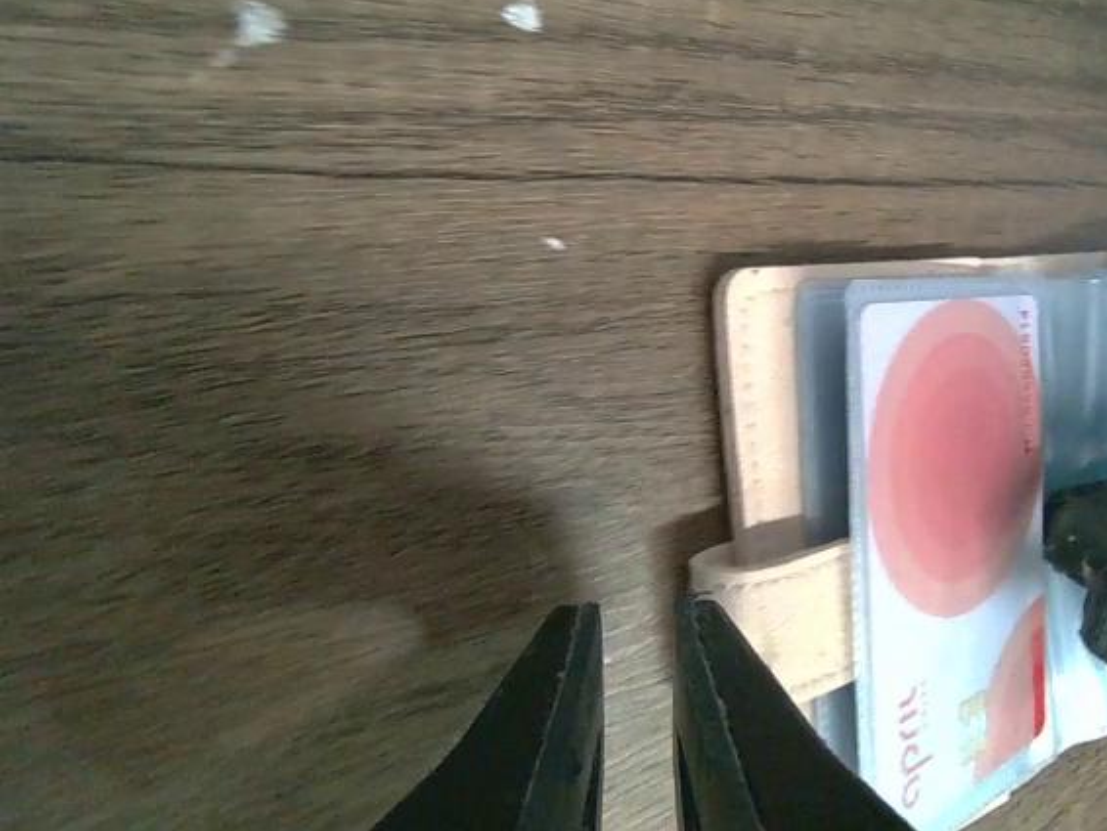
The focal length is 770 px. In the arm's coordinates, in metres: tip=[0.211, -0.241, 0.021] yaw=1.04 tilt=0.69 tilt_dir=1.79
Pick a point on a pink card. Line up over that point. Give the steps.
Pink card: pixel (949, 530)
Spot straight below the gripper: (588, 620)
Offset right in the picture: about 0.061 m
Offset up in the picture: about 0.008 m
Picture right, in the arm's axes = (cos(yaw), sin(yaw)) = (cos(1.04), sin(1.04)) = (0.506, 0.862)
Picture up, in the arm's axes = (-sin(yaw), cos(yaw)) = (-0.862, 0.506)
Move = offset right * picture right + offset up * picture up = 0.061 * (0.506, 0.862) + 0.008 * (-0.862, 0.506) = (0.024, 0.057) m
Target = tip + move = (0.211, -0.241) + (0.024, 0.057) = (0.235, -0.184) m
Distance to move = sqrt(0.024^2 + 0.057^2) = 0.062 m
Lined up to begin with (within 0.02 m)? 0.062 >= 0.02, so no
